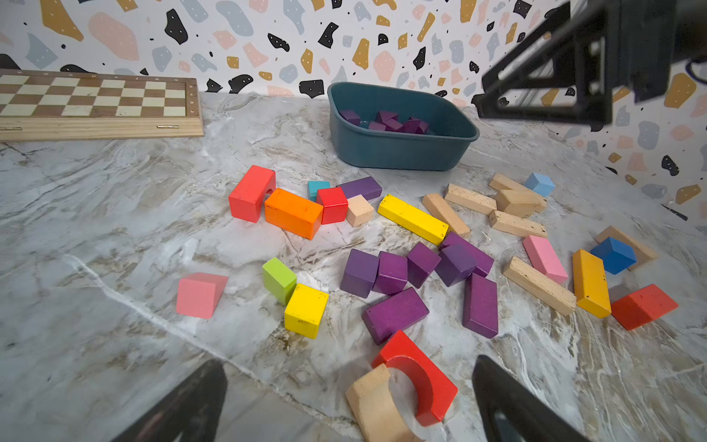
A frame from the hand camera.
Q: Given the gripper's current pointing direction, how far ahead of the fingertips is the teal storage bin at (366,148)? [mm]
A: Around 304 mm.
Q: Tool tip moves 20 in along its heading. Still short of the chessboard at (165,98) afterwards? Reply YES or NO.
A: NO.
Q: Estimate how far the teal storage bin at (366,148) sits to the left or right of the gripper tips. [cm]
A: Right 2.5 cm.
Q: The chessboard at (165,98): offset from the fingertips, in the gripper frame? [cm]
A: Left 25.8 cm, up 8.3 cm, forward 32.6 cm.
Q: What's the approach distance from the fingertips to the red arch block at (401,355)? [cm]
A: Around 6.6 cm.
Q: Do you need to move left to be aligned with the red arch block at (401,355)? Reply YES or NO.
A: NO.
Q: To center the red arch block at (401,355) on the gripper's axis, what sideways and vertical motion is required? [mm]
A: Right 39 mm, down 78 mm.
